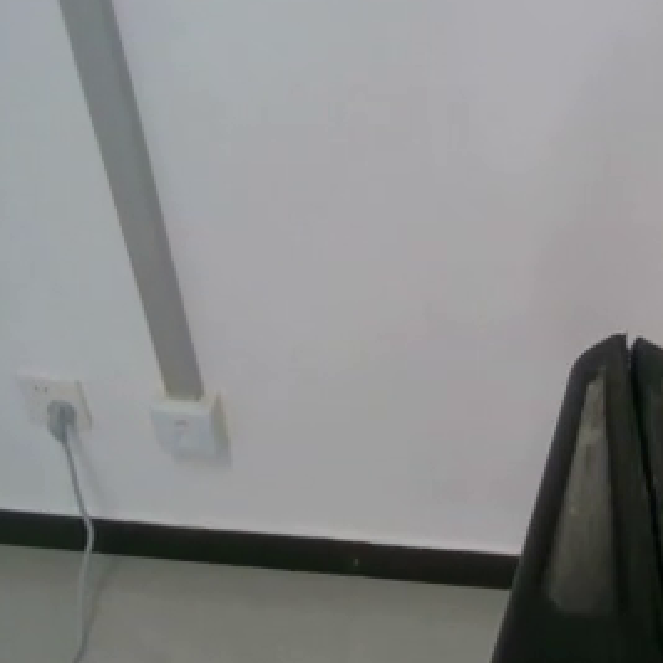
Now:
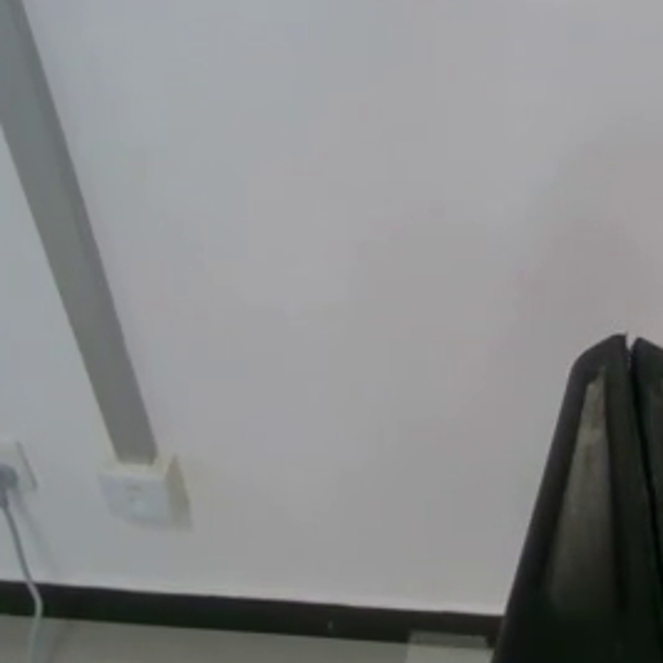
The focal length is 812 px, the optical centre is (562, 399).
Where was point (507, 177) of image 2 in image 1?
[526, 132]
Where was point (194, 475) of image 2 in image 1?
[236, 413]
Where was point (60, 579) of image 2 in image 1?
[111, 514]
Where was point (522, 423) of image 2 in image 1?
[536, 365]
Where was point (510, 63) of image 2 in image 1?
[530, 28]
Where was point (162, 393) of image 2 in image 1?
[210, 334]
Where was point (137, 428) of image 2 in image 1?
[186, 366]
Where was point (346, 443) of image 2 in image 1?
[375, 383]
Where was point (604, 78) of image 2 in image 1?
[613, 42]
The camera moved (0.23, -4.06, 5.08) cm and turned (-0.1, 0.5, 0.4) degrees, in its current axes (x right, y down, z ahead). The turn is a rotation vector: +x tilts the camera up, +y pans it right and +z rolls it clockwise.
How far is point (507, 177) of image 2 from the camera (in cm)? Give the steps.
Same point in image 1: (526, 132)
Lens distortion: small
With the camera's turn undone = (526, 132) rotated by (0.1, -0.5, -0.4) degrees = (517, 131)
Disparity in y = 131 - 177 = -46 px
Pixels from centre = 131 - 399 = -268 px
Depth = (focal length × move down - pixels from centre × move ahead) / disparity = (812 × (-4.06) - (-268) × 5.08) / (-46) = (-3296.72 - (-1361.44)) / (-46) = -1935.28 / (-46) = 42.1 cm
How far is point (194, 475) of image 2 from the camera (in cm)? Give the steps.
Same point in image 1: (236, 413)
Lens distortion: small
With the camera's turn undone = (236, 413) rotated by (0.1, -0.5, -0.4) degrees = (228, 414)
Disparity in y = 414 - 475 = -61 px
Pixels from centre = 414 - 399 = 15 px
Depth = (focal length × move down - pixels from centre × move ahead) / disparity = (812 × (-4.06) - 15 × 5.08) / (-61) = (-3296.72 - 76.2) / (-61) = -3372.92 / (-61) = 55.3 cm
